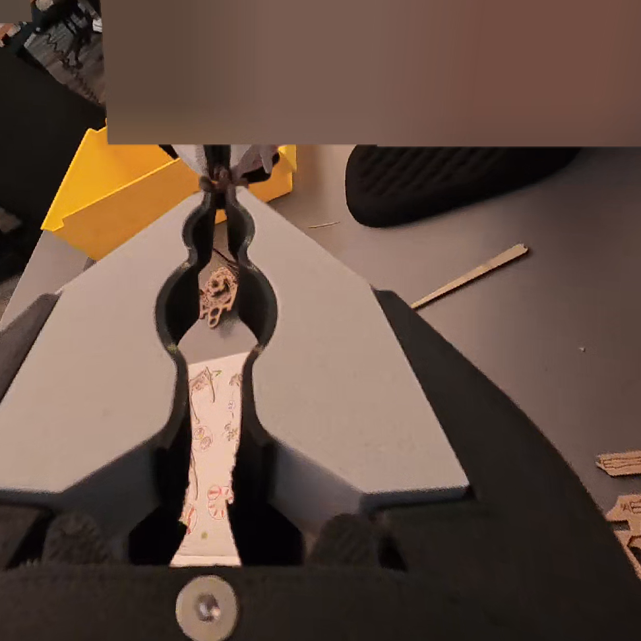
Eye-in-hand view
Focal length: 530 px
Q1. The spot at x=341, y=454: more than 0.045 m from the lens or not?
A1. yes

Q2. The spot at x=324, y=276: more than 0.05 m from the lens or not?
A2. yes

Q3. The spot at x=114, y=556: more than 0.05 m from the lens or not?
A3. yes

Q4. The spot at x=151, y=374: more than 0.2 m from the lens or not?
A4. no

Q5. The spot at x=10, y=130: more than 2 m from the lens or not?
A5. no

Q6. The spot at x=165, y=277: more than 0.07 m from the lens or not?
A6. yes

Q7. What's the camera depth reading for the spot at x=340, y=390? Give it in m.
A7. roughly 0.081 m

Q8. Distance from the spot at x=114, y=556 to the spot at x=10, y=130? Give it in m.
A8. roughly 1.196 m

